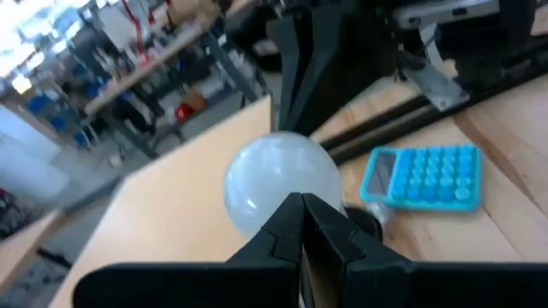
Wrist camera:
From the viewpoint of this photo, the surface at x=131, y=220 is 86.9 cm away.
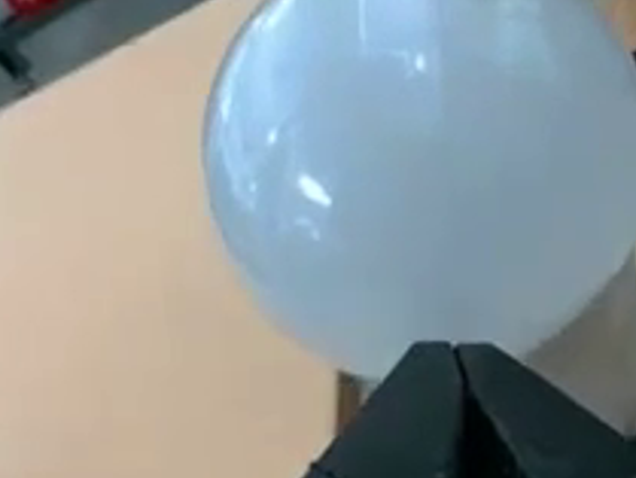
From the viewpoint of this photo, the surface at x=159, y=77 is 91.1 cm away.
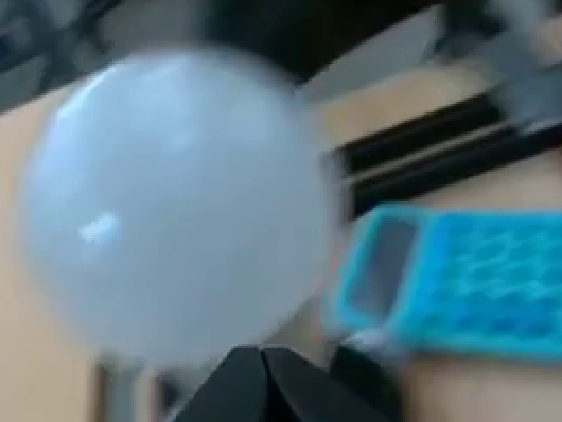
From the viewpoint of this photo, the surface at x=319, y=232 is 12.9 cm away.
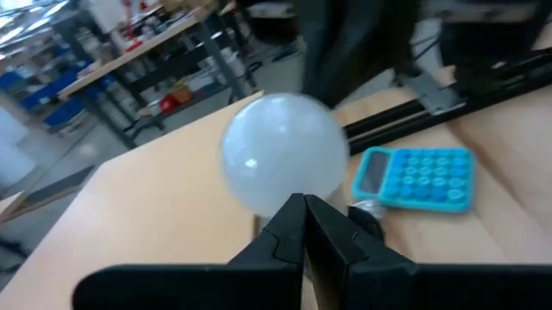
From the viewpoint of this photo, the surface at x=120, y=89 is 290.3 cm away.
